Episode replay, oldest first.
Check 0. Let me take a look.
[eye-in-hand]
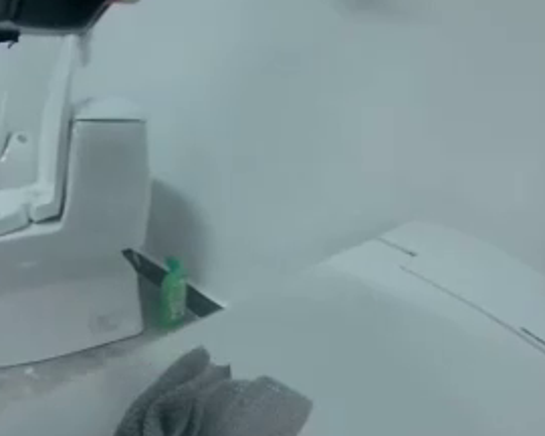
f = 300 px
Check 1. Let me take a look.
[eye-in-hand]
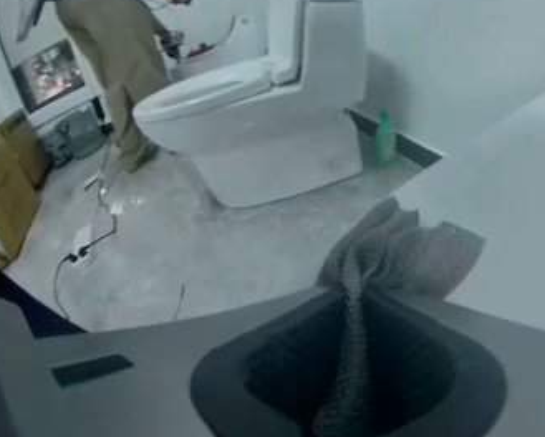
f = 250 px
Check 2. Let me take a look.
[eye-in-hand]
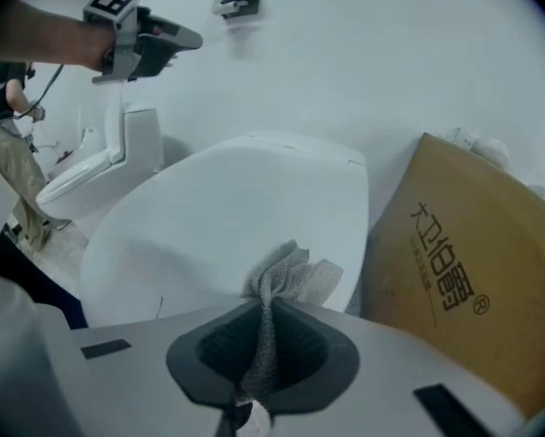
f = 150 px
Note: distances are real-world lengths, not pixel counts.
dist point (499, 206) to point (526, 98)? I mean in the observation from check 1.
Close to 568mm.

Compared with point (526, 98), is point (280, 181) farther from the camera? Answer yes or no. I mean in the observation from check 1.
yes

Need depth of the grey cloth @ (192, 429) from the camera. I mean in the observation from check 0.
It's roughly 100mm from the lens.

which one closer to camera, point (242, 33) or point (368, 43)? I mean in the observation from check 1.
Should be point (368, 43).

